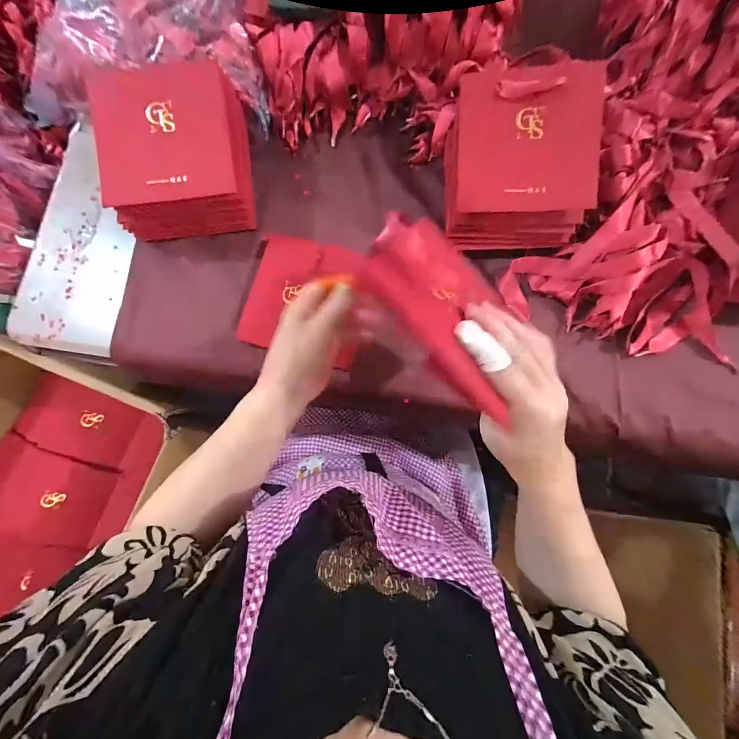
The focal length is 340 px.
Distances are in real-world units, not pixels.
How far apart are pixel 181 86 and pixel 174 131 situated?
5.0 cm

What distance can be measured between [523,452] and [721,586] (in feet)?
2.684

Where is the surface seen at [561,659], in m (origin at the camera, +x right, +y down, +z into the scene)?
(0.141, 0.213, 0.249)

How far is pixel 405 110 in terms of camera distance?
45.2cm

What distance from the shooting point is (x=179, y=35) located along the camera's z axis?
37.6cm

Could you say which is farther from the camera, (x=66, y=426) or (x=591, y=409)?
(x=66, y=426)

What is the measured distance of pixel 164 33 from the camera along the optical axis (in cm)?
37.3

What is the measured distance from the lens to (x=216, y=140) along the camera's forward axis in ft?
1.170

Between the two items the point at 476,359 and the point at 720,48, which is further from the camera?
the point at 720,48

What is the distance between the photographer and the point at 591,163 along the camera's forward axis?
1.135 ft

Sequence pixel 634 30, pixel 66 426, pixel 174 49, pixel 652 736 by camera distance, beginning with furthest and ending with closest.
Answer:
pixel 66 426 > pixel 634 30 > pixel 174 49 > pixel 652 736

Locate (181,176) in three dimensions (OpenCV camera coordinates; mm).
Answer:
(-201, -207, 363)

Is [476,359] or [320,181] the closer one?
[476,359]

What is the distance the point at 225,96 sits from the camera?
362 mm

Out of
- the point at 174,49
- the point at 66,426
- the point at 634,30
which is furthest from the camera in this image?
the point at 66,426

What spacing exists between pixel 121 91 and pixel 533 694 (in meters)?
0.611

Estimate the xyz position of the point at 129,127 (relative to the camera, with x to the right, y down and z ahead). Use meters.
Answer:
(-0.252, -0.254, 0.356)

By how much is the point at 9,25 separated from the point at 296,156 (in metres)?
0.724

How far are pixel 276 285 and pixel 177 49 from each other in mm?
276

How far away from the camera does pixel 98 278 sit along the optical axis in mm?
425

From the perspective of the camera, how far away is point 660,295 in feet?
1.310

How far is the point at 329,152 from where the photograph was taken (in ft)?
1.466

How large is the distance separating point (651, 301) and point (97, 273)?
26.69 inches
